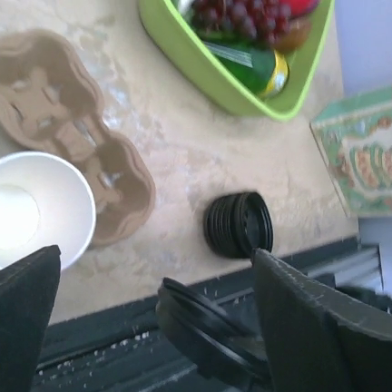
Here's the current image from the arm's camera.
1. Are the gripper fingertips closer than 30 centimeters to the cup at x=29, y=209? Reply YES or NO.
YES.
